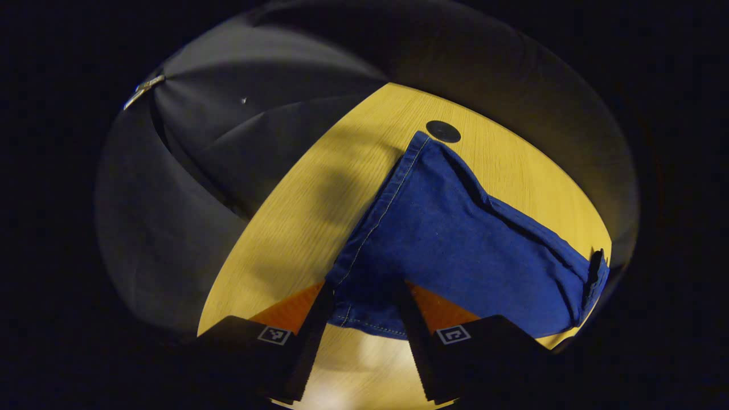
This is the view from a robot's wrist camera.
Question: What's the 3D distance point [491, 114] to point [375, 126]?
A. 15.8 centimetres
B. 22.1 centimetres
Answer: B. 22.1 centimetres

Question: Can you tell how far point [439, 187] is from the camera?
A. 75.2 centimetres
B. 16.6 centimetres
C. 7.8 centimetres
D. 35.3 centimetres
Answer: B. 16.6 centimetres

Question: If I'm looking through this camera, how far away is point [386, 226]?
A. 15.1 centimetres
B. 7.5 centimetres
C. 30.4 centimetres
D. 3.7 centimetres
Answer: A. 15.1 centimetres

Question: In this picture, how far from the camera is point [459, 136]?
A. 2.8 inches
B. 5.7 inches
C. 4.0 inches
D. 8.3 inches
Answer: D. 8.3 inches

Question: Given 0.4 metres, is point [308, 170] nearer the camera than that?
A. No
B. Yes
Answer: B. Yes

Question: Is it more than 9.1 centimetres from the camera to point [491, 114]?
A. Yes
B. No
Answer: A. Yes

